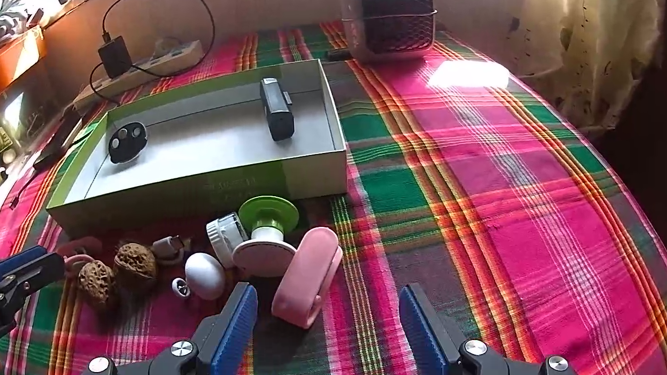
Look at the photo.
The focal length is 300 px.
On the image's horizontal axis, does the pink clip fall left or right of the plaid cloth at (497, 189)?
(A) left (B) right

A

Does the pink clip come in narrower than 40 millimetres?
(A) Yes (B) No

A

In the camera image, is the plaid cloth at (497, 189) up or down from the pink clip?
(A) down (B) up

B

